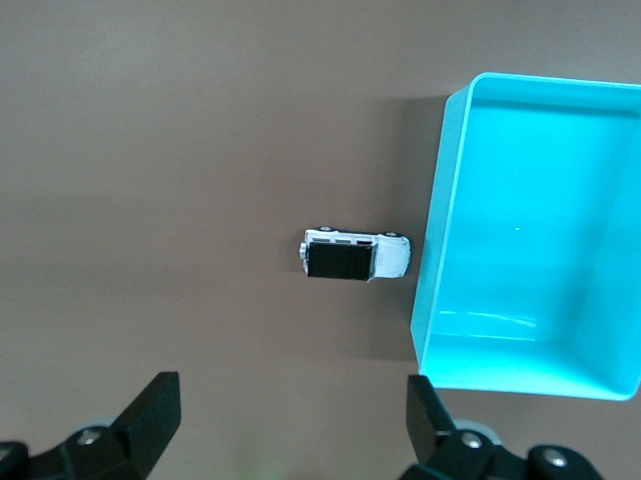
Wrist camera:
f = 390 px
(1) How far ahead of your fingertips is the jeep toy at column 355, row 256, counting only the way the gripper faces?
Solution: In the pointing direction, the distance still to close between the jaws and the jeep toy at column 355, row 256 is 27.1 cm.
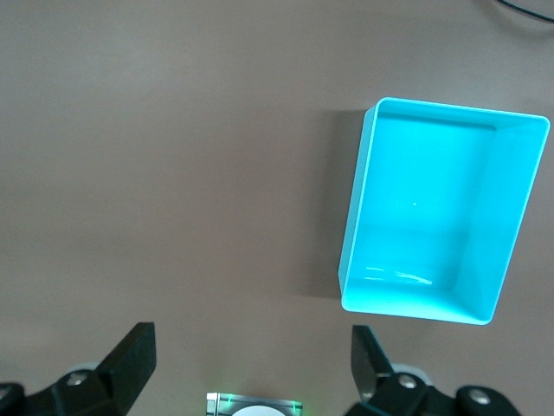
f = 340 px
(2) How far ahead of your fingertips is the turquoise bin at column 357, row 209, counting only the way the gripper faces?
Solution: In the pointing direction, the distance still to close between the jaws and the turquoise bin at column 357, row 209 is 34.6 cm.
